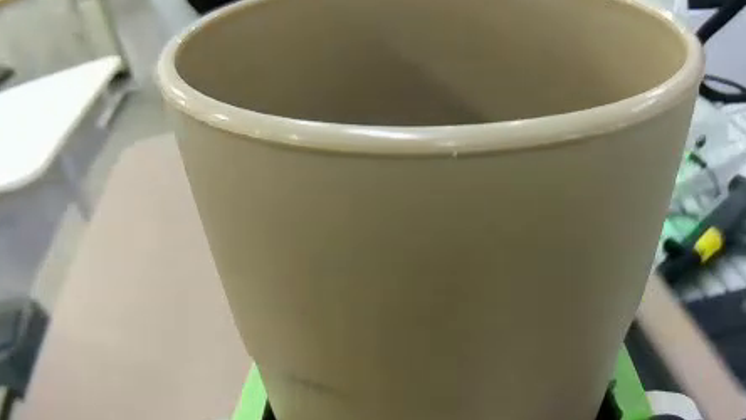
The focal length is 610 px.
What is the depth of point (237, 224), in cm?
7.1
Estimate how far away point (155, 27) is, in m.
3.652
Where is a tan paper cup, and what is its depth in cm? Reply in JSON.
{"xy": [430, 162], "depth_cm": 5.8}
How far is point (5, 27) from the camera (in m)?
3.565
